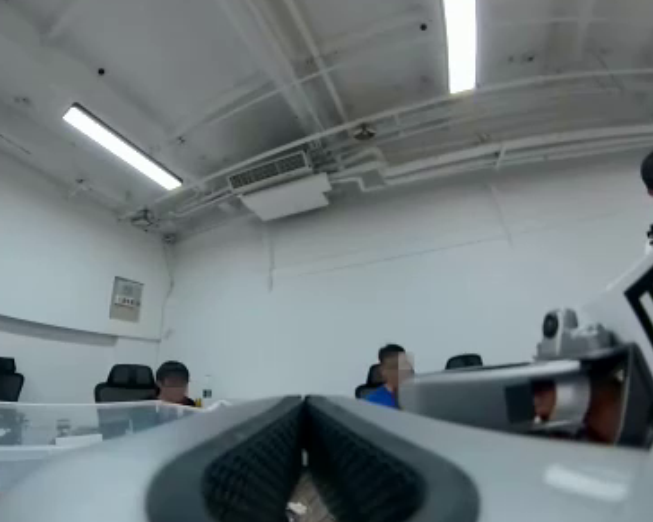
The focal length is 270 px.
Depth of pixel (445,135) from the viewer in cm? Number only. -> 272
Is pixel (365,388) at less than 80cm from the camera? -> nope
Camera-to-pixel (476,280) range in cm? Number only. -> 241
